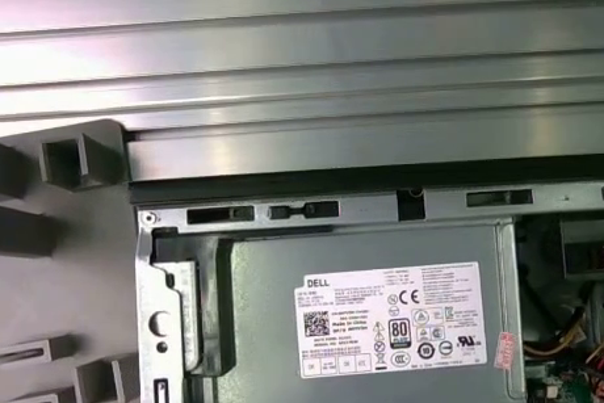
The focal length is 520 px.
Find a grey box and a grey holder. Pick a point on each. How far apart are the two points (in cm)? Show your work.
Grey box: pixel (263, 391), depth ≈ 21.4 cm
Grey holder: pixel (76, 163), depth ≈ 35.7 cm
Difference across the image ≈ 19.5 cm
Depth difference = 35.7 - 21.4 = 14.3 cm
Total distance = sqrt(difference across the image^2 + depth difference^2) = sqrt(19.5^2 + 14.3^2) = 24.2 cm
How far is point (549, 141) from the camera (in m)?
0.381
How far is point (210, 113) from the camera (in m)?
0.379
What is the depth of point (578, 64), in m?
0.383
